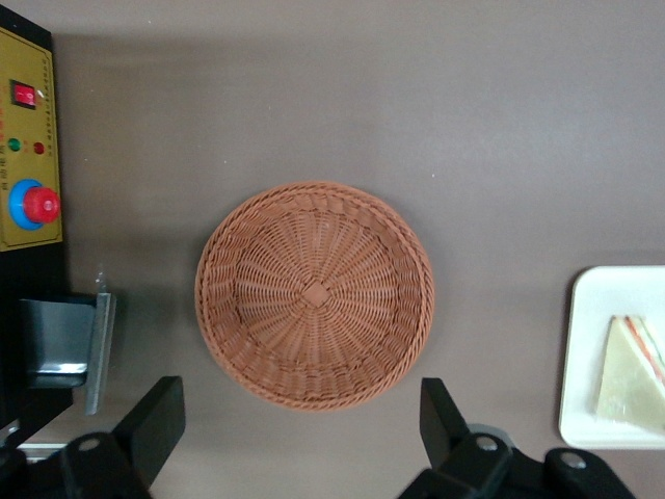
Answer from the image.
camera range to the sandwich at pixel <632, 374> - 55.7 cm
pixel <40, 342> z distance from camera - 48.1 cm
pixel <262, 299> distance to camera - 53.9 cm
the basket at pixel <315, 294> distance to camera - 53.3 cm
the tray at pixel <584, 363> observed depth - 55.5 cm
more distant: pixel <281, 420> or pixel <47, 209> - Pixel <281, 420>
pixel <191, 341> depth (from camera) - 56.7 cm
